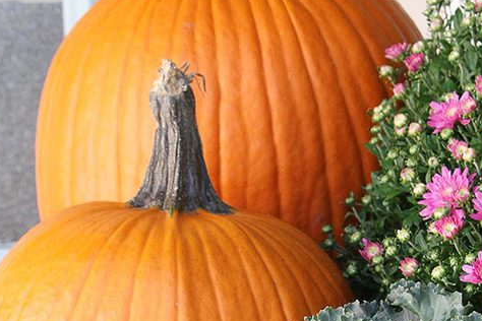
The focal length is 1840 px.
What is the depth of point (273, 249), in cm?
125.0
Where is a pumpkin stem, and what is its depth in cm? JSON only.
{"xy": [177, 150], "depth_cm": 125.9}
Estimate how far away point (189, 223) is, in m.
1.25
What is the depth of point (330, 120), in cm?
142.8
